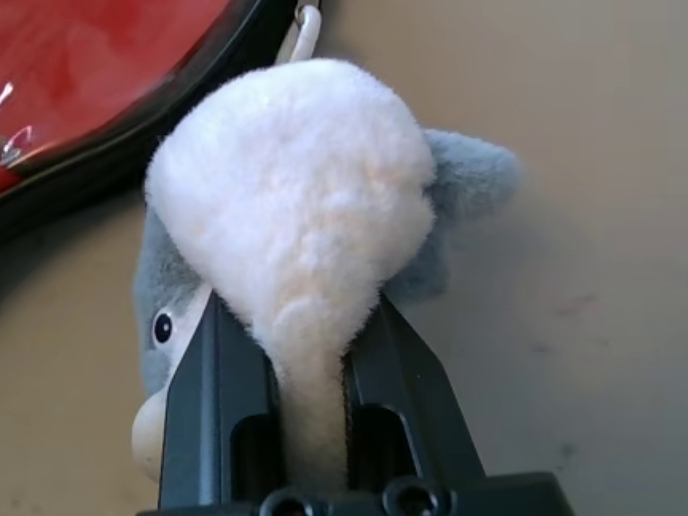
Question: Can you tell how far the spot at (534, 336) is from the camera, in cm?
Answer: 17.9

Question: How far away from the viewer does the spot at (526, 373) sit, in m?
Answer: 0.178

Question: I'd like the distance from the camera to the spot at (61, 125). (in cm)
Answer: 19.3

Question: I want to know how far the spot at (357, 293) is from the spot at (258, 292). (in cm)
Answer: 1.6

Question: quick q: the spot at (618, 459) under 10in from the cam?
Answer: yes

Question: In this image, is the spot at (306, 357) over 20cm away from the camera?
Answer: no

